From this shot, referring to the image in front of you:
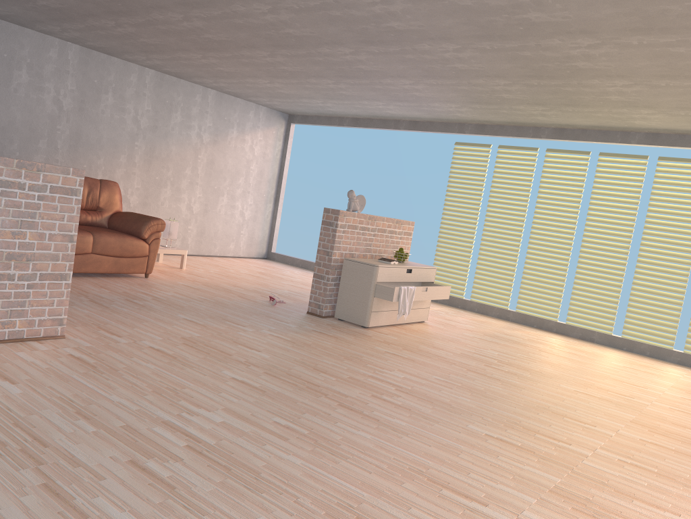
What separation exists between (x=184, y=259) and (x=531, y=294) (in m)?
4.38

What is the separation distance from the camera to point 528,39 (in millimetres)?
4247

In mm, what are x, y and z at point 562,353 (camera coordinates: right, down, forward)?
(2178, 945, 6009)

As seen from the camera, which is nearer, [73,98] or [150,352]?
[150,352]

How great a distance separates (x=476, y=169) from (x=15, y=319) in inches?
238

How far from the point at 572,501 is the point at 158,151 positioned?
713 centimetres

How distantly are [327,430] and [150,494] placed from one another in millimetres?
1045

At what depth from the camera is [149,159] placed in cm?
814

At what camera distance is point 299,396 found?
11.1 ft

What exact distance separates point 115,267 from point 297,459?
4188 millimetres

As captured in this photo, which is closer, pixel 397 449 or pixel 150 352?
pixel 397 449

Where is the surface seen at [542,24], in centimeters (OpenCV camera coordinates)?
(129, -153, 391)

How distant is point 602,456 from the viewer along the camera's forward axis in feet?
10.5

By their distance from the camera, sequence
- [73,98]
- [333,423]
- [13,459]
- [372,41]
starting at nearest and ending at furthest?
[13,459] → [333,423] → [372,41] → [73,98]

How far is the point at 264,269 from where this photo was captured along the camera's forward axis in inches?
345

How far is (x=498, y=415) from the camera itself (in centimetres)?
364

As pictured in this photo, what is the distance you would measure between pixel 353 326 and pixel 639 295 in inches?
136

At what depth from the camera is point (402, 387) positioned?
12.8 ft

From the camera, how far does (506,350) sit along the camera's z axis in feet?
18.7

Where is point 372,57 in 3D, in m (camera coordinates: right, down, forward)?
(0.24, -1.84, 5.44)

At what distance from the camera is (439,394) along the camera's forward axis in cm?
386

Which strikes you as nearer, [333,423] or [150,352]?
[333,423]

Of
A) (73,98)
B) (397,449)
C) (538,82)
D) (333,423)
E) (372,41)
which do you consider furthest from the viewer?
(73,98)
